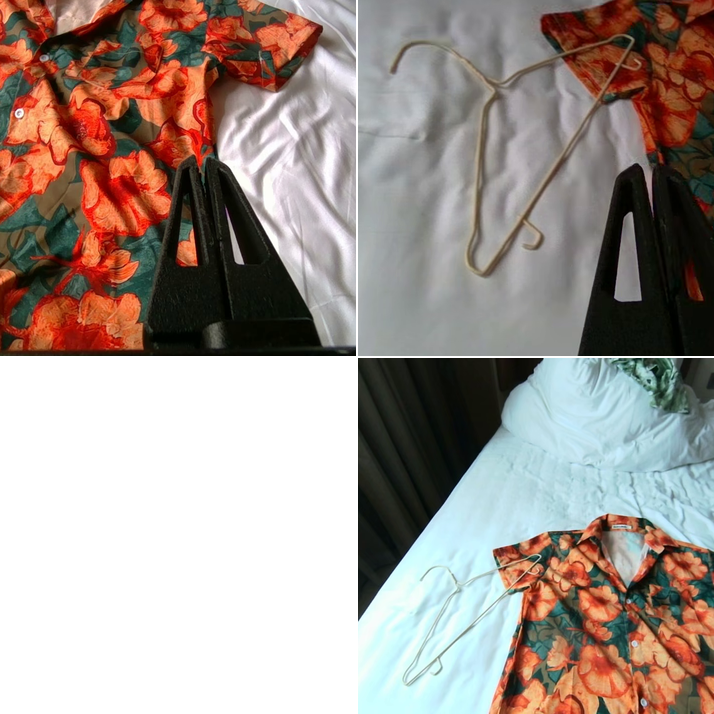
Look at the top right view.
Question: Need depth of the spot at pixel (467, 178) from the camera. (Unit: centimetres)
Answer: 41.5 centimetres

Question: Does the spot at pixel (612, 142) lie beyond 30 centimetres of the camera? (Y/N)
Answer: Y

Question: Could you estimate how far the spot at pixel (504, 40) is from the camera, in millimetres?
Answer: 541 millimetres

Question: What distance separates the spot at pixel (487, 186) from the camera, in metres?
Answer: 0.414 metres

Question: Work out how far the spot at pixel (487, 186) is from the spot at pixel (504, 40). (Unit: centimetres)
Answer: 22.4 centimetres

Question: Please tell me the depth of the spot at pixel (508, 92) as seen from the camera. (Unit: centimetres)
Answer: 49.2 centimetres

